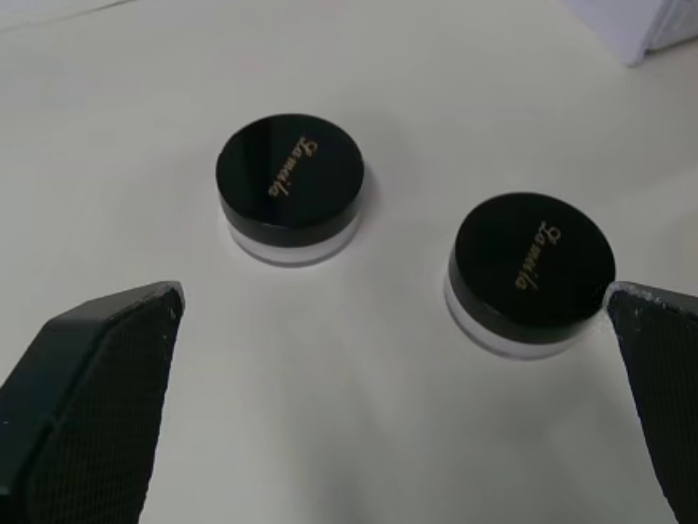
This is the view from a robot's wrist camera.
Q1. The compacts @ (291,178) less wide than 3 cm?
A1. Nope.

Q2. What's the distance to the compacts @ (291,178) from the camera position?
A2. It's 22 cm away.

